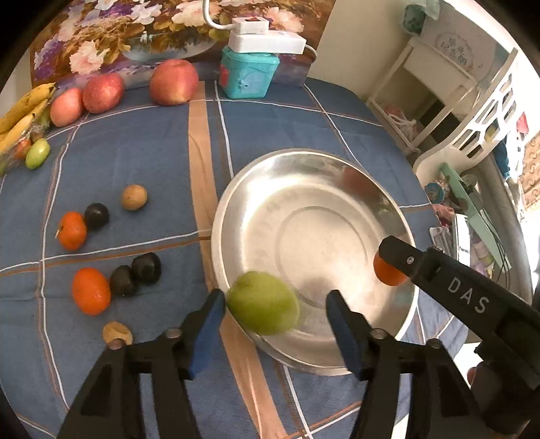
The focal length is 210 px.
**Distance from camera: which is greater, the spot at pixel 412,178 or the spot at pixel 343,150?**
The spot at pixel 412,178.

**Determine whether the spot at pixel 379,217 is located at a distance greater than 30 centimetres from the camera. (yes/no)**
No.

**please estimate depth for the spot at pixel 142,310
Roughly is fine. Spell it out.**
Fourteen centimetres.

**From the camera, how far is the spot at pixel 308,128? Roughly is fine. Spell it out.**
Twenty-nine centimetres.

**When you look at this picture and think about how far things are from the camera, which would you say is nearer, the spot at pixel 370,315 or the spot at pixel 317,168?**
The spot at pixel 370,315.

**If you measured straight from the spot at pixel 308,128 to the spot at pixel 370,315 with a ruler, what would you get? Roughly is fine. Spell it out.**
Twenty-seven centimetres.

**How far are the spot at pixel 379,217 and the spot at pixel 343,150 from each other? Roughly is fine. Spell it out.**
Thirteen centimetres.

